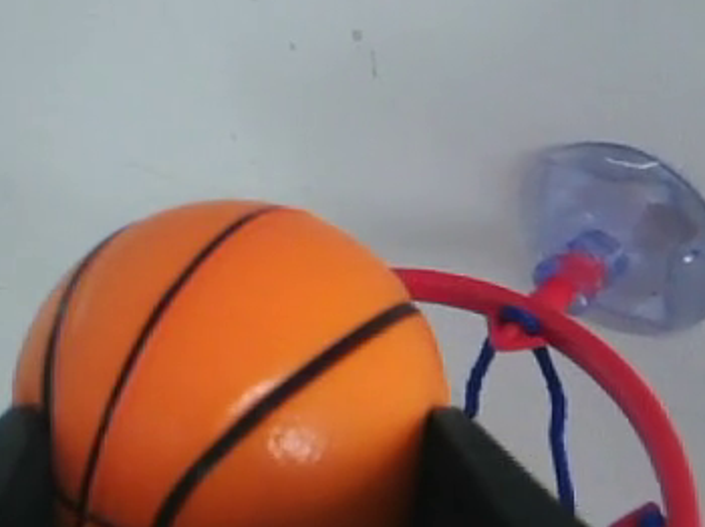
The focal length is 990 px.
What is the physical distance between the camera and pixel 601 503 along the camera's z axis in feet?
0.75

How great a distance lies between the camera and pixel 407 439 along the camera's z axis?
0.380 ft

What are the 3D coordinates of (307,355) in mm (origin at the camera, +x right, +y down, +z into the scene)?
(-5, 10, 109)

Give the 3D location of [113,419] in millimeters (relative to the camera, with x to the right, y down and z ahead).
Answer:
(-26, 17, 106)

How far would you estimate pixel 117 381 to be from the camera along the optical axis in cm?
10.7

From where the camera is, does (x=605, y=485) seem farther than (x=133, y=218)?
No

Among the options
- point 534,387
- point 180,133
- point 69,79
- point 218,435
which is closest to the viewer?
point 218,435

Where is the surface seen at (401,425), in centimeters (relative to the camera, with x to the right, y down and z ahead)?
(0.5, 1.8, 11.5)

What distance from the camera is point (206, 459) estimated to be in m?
0.10

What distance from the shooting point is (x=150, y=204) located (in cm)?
29.7

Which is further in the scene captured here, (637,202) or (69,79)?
(69,79)

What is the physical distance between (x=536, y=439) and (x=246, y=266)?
0.14 m

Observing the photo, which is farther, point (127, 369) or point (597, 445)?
point (597, 445)

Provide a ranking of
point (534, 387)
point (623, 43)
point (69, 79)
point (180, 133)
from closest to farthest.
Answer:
1. point (623, 43)
2. point (534, 387)
3. point (180, 133)
4. point (69, 79)

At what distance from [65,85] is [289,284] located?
0.21 metres

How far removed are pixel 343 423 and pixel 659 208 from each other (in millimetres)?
97

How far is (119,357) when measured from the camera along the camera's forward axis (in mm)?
108

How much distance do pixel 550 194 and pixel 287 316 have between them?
0.10 m

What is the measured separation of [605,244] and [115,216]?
0.567 ft

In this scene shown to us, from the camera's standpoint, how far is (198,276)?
0.11m

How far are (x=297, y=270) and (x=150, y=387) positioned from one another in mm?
22

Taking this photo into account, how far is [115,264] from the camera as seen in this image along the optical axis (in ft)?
0.38

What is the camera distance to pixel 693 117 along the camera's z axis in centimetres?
17.3
